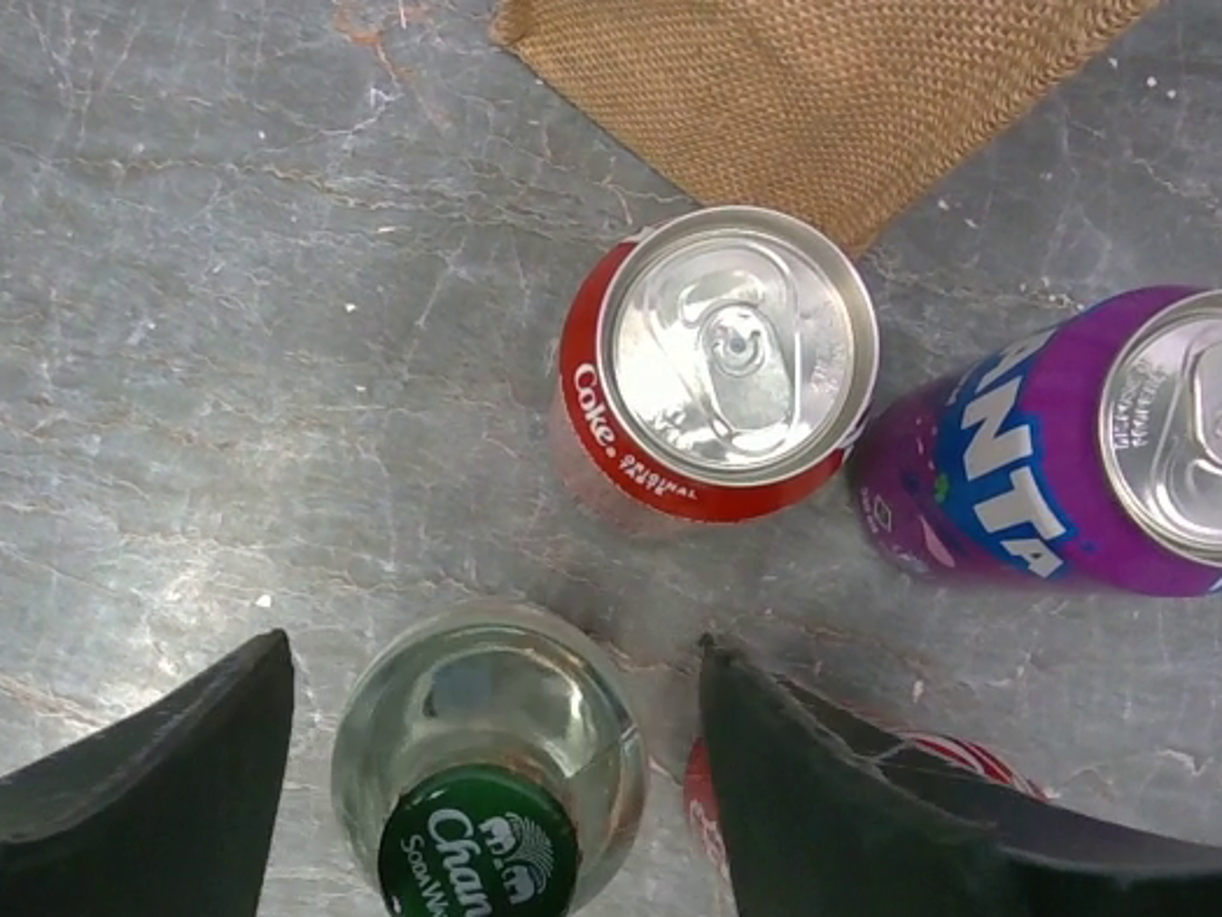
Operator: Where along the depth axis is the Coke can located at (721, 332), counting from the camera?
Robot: 17.2 cm.
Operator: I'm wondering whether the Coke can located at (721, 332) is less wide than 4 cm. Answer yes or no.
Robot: No.
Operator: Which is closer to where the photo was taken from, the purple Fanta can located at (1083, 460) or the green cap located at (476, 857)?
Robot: The green cap.
